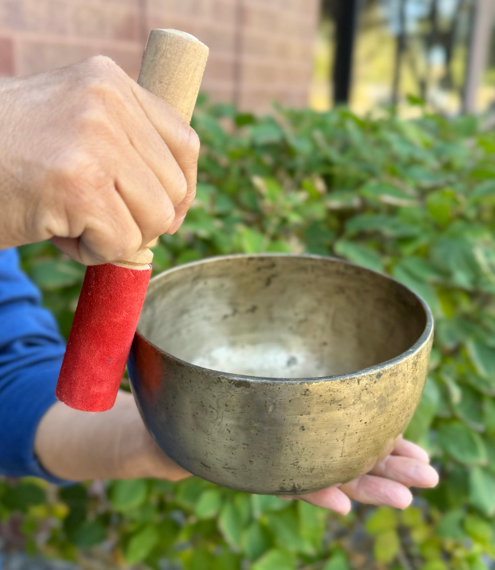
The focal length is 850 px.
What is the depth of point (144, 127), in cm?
38.9
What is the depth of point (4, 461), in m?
0.64
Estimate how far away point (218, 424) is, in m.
0.41
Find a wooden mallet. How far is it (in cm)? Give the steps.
Location: (131, 274)
Endpoints: (82, 409), (182, 32)
Apparent size = √((182 − 82)² + (409 − 32)²) = 390 px
True size ≈ 19.9 cm
Distance = focal length × true size / apparent size = 850 × 19.9 / 390 = 43.4 cm
